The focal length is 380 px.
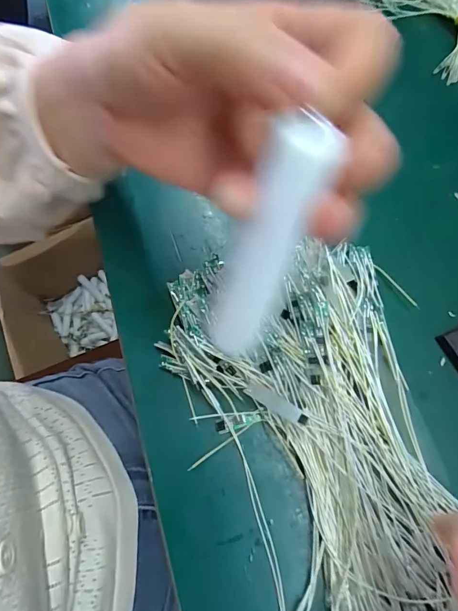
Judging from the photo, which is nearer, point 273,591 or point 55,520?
point 273,591

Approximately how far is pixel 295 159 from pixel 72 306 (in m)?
1.011

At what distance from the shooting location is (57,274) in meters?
0.944

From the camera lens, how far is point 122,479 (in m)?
0.336

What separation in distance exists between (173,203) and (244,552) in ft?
0.731

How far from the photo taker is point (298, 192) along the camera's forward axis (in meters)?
0.103

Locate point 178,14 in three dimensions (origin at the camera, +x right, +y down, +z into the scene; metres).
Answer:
(-0.015, -0.089, 0.109)

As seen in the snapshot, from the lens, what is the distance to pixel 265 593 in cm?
20.0

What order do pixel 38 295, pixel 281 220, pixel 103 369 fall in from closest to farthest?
pixel 281 220 < pixel 103 369 < pixel 38 295

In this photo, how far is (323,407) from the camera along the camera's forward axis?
0.713ft

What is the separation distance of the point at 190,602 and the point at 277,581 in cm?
4.5

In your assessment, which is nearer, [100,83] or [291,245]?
[291,245]

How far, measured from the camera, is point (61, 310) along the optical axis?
3.343ft

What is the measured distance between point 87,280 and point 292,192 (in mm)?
974

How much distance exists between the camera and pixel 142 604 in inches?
12.88

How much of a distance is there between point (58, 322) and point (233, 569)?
934 millimetres

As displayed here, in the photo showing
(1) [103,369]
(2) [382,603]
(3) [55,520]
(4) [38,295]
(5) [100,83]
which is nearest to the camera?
(5) [100,83]

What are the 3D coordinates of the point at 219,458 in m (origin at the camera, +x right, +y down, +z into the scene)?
(-0.005, 0.087, 0.223)

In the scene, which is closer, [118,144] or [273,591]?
[118,144]

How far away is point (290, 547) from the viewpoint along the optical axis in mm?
207

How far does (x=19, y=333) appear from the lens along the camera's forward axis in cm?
98.4

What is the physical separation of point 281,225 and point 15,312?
3.287 feet

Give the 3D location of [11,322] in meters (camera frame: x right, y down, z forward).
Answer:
(-0.534, 0.036, 0.967)
